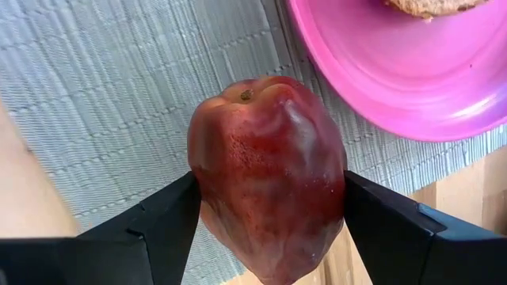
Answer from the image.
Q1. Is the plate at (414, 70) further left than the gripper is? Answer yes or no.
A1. No.

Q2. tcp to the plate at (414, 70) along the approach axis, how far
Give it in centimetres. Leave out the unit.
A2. 5.9

